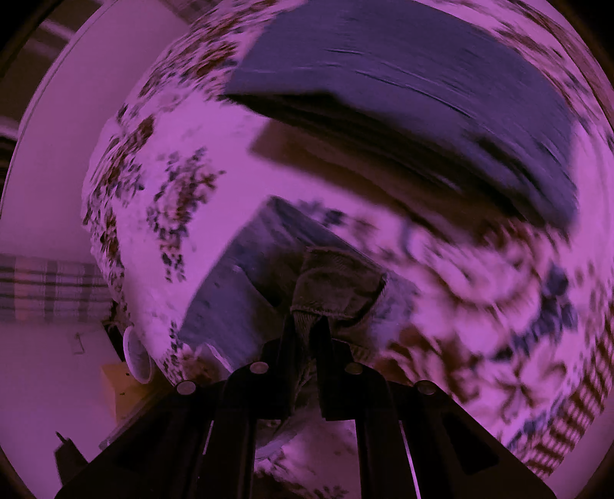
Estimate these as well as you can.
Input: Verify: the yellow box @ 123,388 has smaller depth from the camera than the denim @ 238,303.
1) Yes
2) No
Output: 2) No
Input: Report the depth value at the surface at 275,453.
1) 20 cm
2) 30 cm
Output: 2) 30 cm
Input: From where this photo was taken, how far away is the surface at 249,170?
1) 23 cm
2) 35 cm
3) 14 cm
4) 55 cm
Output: 2) 35 cm
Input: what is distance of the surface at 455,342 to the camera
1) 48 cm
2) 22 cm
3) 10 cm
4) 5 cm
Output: 2) 22 cm
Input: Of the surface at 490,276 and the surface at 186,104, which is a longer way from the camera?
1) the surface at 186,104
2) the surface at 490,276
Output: 1) the surface at 186,104
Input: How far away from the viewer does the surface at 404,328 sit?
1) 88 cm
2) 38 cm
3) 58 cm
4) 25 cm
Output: 4) 25 cm
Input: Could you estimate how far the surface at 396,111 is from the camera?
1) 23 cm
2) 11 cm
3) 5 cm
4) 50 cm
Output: 2) 11 cm
